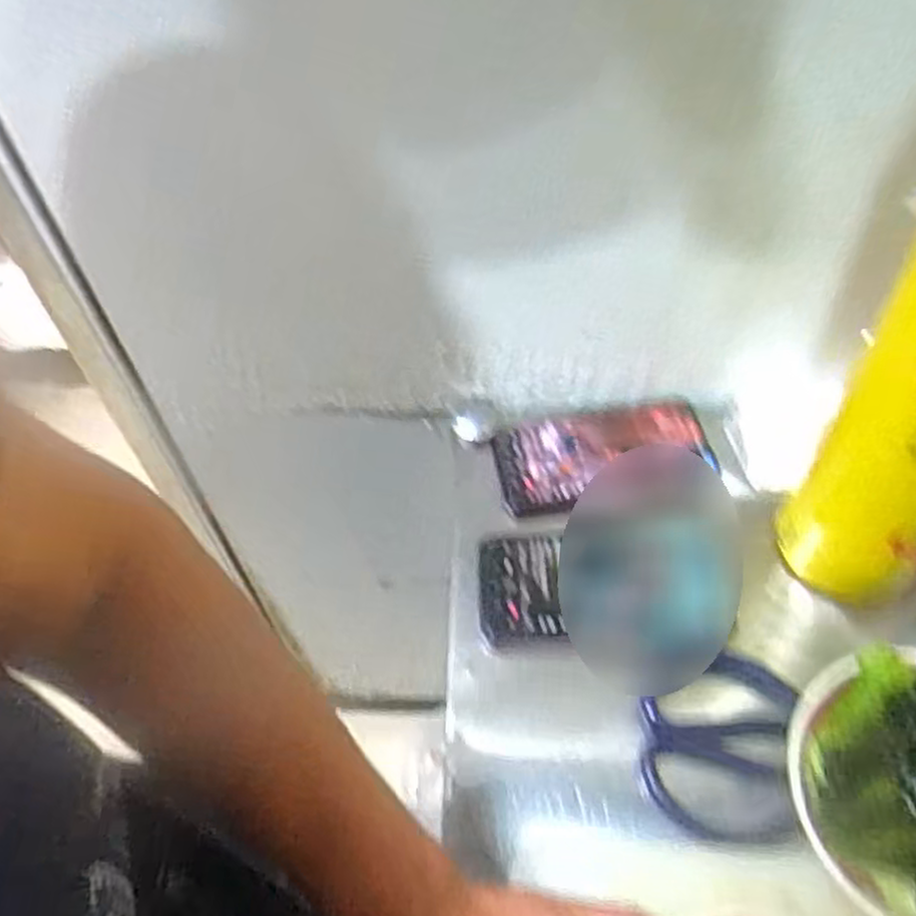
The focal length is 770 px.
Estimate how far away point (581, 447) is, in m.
0.575
